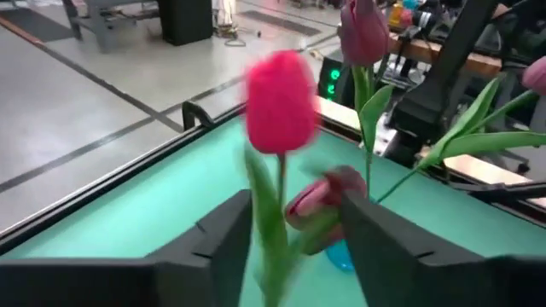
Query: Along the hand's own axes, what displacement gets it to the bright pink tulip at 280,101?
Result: left: 0.3 in, then up: 1.4 in, then forward: 1.0 in
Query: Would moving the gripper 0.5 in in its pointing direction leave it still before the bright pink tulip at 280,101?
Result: yes
